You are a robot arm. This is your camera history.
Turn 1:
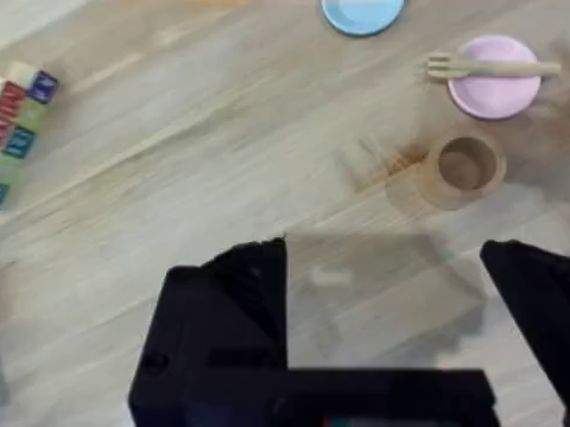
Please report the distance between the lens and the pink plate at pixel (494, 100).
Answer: It's about 39.4 centimeters away.
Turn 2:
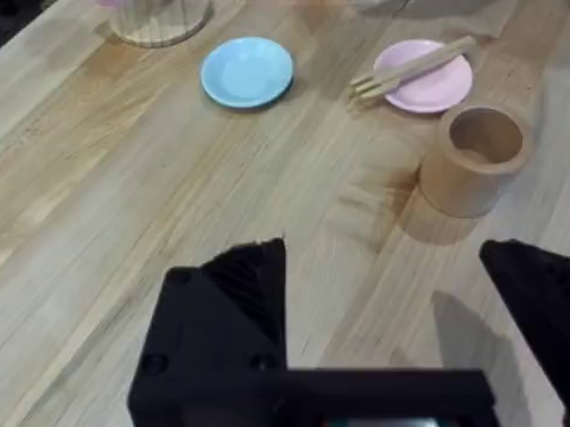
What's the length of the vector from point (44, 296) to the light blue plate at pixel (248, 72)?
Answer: Roughly 24.0 centimeters in a straight line.
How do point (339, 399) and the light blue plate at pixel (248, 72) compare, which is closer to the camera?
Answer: Point (339, 399) sits closer.
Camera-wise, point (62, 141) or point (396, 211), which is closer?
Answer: Closer: point (396, 211)
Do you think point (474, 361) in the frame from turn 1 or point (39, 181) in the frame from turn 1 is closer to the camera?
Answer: Looks like point (474, 361) in the frame from turn 1.
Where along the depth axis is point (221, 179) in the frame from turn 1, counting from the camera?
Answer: That's 42.4 centimeters.
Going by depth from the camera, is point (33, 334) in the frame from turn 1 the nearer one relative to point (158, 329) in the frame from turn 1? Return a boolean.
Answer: false
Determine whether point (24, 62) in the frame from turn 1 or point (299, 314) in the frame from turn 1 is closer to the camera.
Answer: Point (299, 314) in the frame from turn 1 is the nearer one.
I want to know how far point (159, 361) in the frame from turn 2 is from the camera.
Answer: 11.8 centimeters.
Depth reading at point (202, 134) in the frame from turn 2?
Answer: It's about 35.6 centimeters away.
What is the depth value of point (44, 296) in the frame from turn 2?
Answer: Roughly 29.9 centimeters from the viewpoint.
